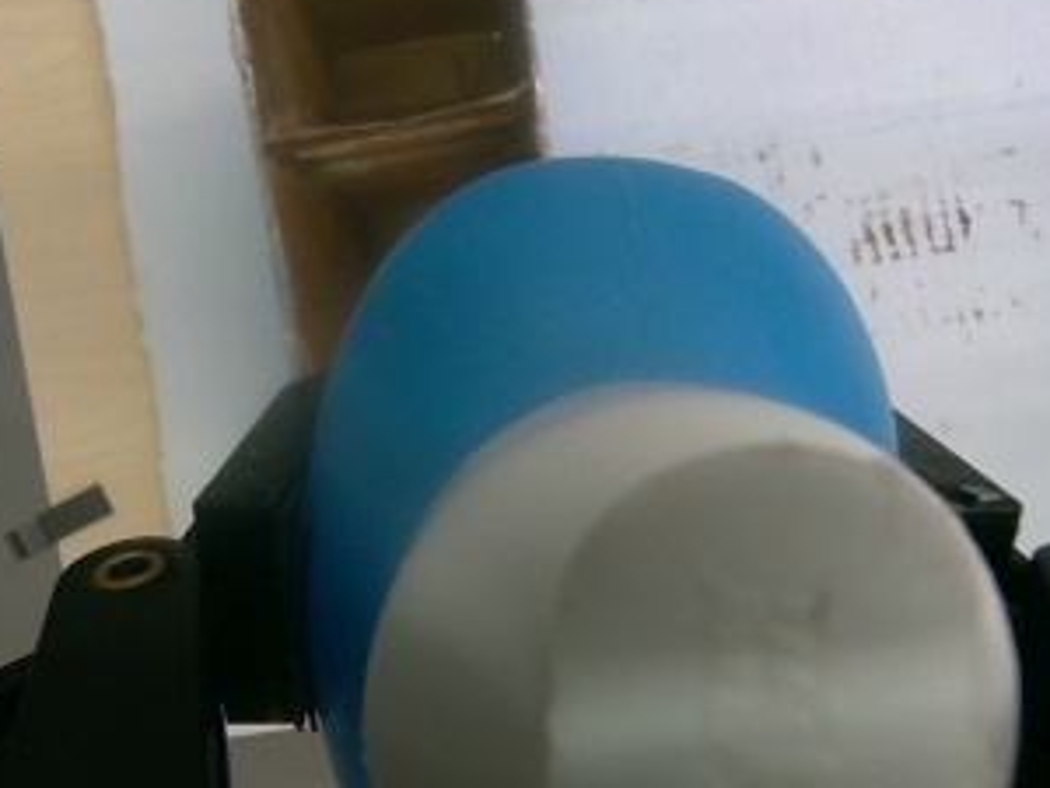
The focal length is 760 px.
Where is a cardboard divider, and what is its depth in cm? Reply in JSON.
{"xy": [383, 26], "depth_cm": 40.7}
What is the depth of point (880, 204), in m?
0.441
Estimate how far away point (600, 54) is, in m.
0.437
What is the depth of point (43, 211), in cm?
46.2
